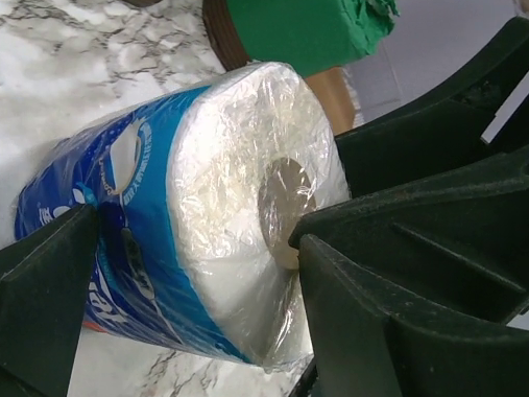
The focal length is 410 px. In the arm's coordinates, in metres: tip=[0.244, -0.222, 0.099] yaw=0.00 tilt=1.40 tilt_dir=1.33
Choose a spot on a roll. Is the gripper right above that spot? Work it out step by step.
Roll: at (200, 179)
Where the gripper would land: (201, 245)
Gap right in the image ≈ -0.030 m
Gap up in the image ≈ 0.009 m
Image right, in the arm's axes = (cos(yaw), sin(yaw)) = (cos(0.00), sin(0.00)) = (1.000, 0.000)
Image up, in the arm's axes = (-sin(yaw), cos(yaw)) = (0.000, 1.000)
Move = gap right × image right + gap up × image up = -0.030 × (1.000, 0.000) + 0.009 × (0.000, 1.000) = (-0.030, 0.009) m
New position = tip + move = (0.244, -0.222) + (-0.030, 0.009) = (0.214, -0.213) m
Distance to move = √((-0.030)² + 0.009²) = 0.031 m
Lined up (within 0.02 m)? 0.031 ≥ 0.02, so no
